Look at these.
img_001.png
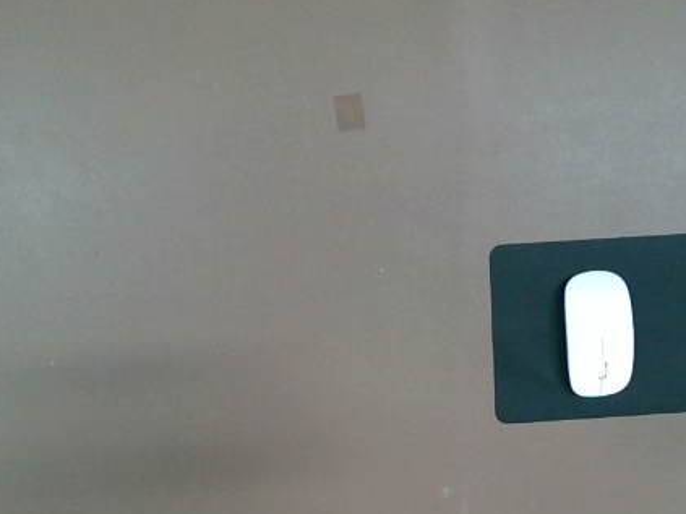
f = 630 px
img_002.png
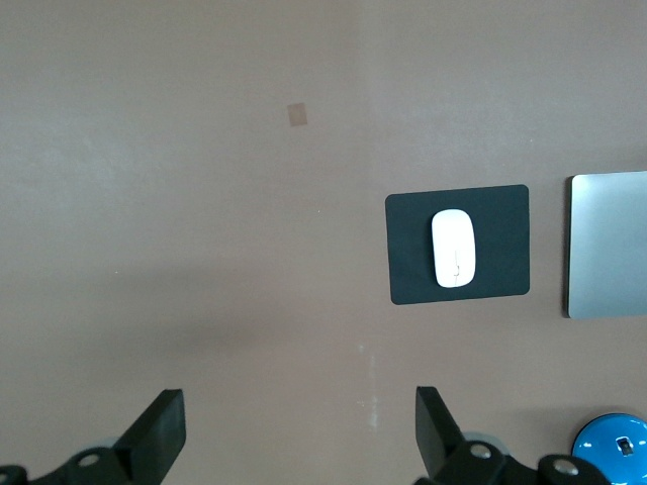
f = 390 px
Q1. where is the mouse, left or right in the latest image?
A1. right

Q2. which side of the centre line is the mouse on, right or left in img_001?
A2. right

